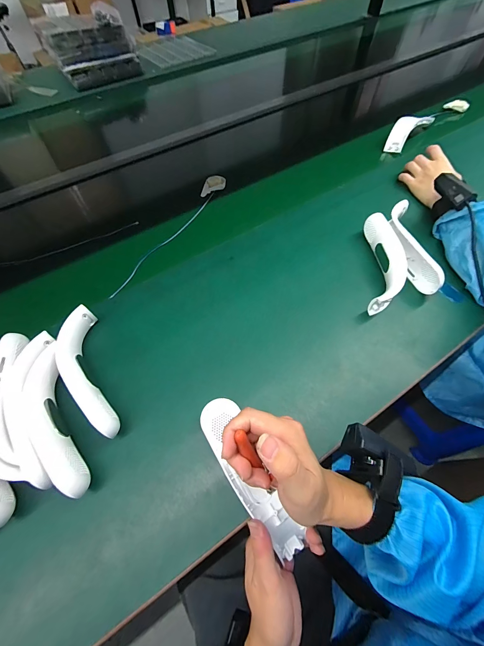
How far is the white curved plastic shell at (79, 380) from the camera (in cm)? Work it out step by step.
Edges: (80, 305), (110, 439)
Real size ≈ 18.7 cm
Size in pixels = √((110 − 80)² + (439 − 305)²) = 137 px
Focal length ≈ 270 px
Distance = focal length × real size ÷ size in pixels = 270 × 18.7 ÷ 137 = 36.9 cm
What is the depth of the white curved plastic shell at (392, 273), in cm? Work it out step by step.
Edges: (376, 213), (380, 312)
Real size ≈ 17.0 cm
Size in pixels = √((380 − 376)² + (312 − 213)²) = 99 px
Distance = focal length × real size ÷ size in pixels = 270 × 17.0 ÷ 99 = 46.4 cm
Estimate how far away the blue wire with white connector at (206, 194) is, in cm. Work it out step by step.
Edges: (223, 177), (108, 297)
Real size ≈ 33.8 cm
Size in pixels = √((223 − 108)² + (297 − 177)²) = 166 px
Distance = focal length × real size ÷ size in pixels = 270 × 33.8 ÷ 166 = 55.0 cm
